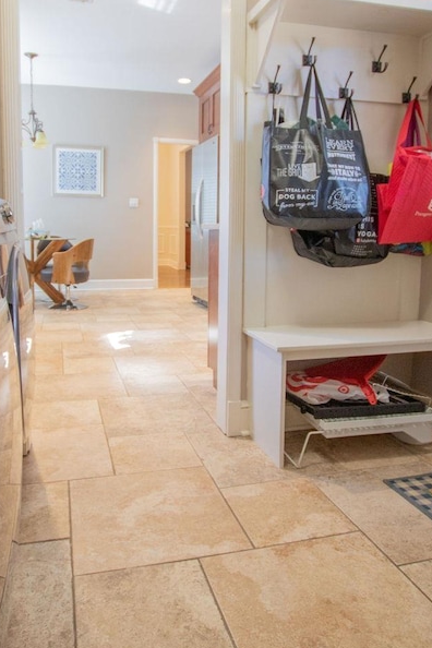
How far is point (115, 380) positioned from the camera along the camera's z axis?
2.96 meters

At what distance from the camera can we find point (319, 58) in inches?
80.4

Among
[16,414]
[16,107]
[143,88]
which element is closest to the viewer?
[16,414]

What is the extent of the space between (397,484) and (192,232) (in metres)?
4.26

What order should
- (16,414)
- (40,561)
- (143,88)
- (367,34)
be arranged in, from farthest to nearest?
(143,88) → (367,34) → (40,561) → (16,414)

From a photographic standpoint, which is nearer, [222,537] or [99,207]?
[222,537]

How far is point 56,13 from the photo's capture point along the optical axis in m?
4.03

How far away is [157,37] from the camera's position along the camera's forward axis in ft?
15.0

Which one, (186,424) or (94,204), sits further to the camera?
(94,204)

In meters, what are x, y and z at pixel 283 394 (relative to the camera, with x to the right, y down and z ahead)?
(0.25, 0.26, 1.95)

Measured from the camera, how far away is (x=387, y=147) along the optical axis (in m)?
2.22

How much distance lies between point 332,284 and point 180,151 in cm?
716

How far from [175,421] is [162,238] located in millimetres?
7331

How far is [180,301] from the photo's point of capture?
580 centimetres

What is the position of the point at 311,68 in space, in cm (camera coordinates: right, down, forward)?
(39, -106, 201)

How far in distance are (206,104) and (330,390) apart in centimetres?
418

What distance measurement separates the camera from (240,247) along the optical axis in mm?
2118

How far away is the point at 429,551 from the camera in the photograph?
5.03 ft

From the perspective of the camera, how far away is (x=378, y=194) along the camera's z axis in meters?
2.11

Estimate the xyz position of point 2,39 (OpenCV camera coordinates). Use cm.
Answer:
(-79, -105, 170)

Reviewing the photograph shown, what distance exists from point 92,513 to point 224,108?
5.41 ft

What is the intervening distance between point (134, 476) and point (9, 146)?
4.33 ft

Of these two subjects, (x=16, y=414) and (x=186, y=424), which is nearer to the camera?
(x=16, y=414)
